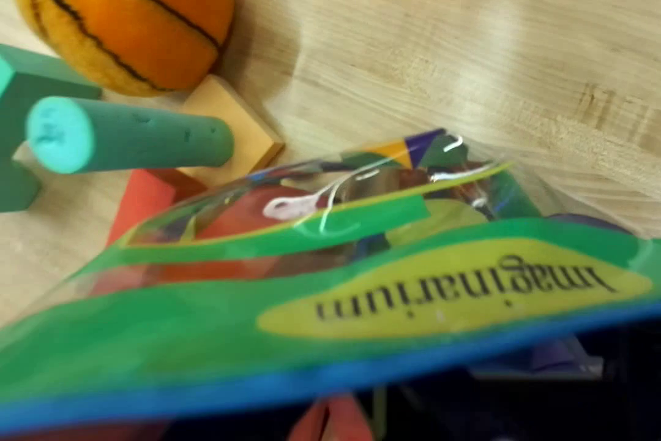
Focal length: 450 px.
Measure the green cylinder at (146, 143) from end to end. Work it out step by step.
Physical size ≈ 13.2 cm
Endpoints: (27, 131), (233, 152)
Apparent size = √((233 - 27)² + (152 - 131)²) = 207 px
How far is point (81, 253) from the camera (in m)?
0.422
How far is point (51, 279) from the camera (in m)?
0.433
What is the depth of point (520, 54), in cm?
31.1
